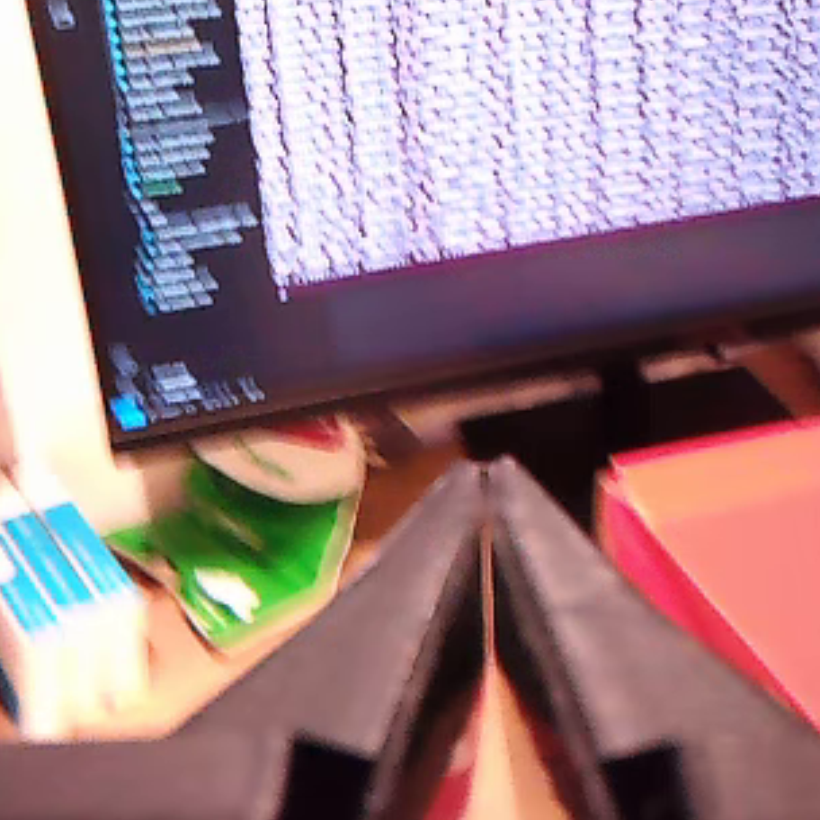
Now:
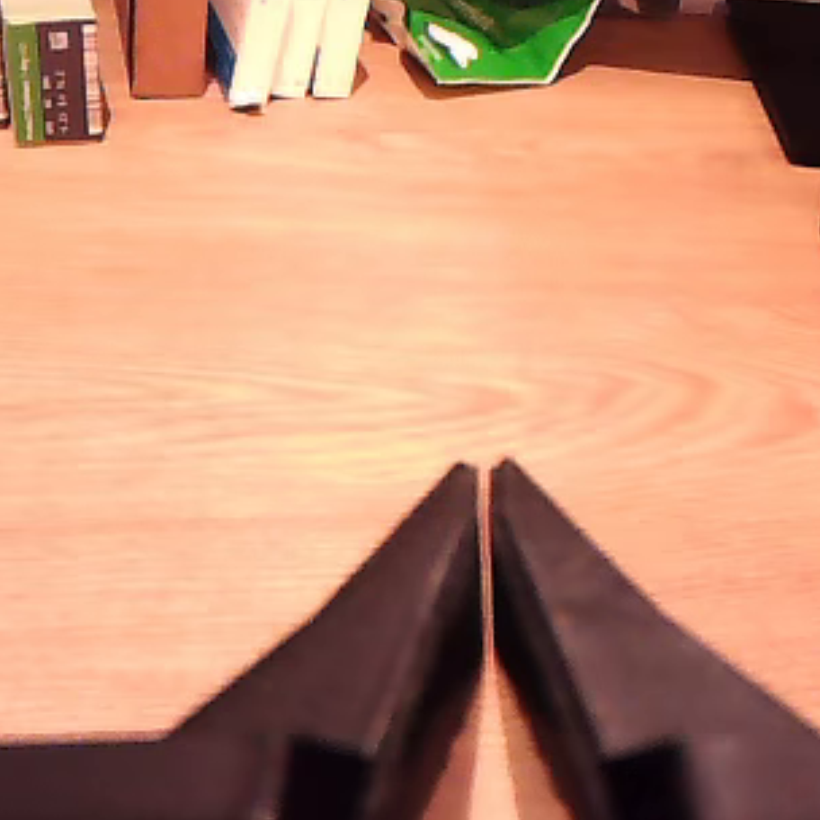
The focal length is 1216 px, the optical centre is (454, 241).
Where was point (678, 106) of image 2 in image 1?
hidden
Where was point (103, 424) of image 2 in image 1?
out of view
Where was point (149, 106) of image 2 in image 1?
out of view
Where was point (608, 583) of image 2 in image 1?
on the gripper
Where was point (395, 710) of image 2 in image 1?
on the gripper
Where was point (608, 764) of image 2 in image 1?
on the gripper
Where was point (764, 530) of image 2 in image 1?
out of view
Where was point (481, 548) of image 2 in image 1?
on the gripper
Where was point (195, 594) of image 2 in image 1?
out of view
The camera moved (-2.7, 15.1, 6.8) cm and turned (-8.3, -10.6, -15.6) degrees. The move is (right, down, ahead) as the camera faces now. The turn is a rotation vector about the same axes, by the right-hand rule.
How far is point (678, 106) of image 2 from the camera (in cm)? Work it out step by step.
Same point in image 1: hidden, so can't triangulate
Estimated depth ≈ 54.6 cm
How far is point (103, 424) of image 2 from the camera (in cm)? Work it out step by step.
Same point in image 1: out of view, so can't triangulate
Estimated depth ≈ 33.0 cm
